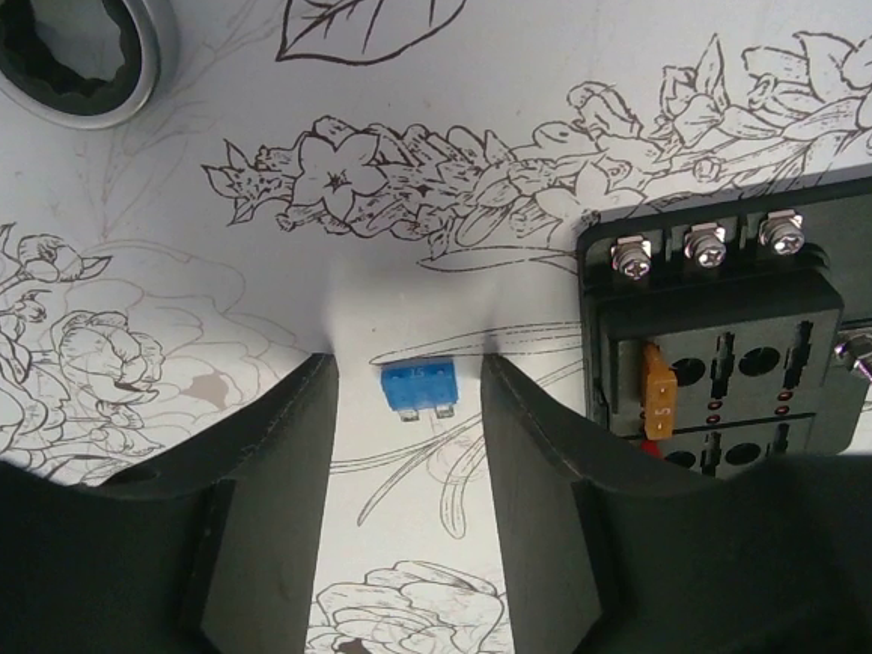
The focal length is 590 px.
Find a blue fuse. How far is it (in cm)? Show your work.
Location: (417, 386)
Edges: (382, 392), (457, 385)
Size in the image = sqrt((457 - 382)**2 + (392 - 385)**2) = 75 px
Physical size ~ 2.0 cm
Depth = focal length * physical size / size in the image = 590 * 2.0 / 75 = 15.7 cm
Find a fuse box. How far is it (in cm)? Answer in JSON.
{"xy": [729, 338], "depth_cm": 12.0}
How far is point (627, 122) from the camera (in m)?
0.115
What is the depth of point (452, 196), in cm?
12.4
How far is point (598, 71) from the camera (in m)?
0.109
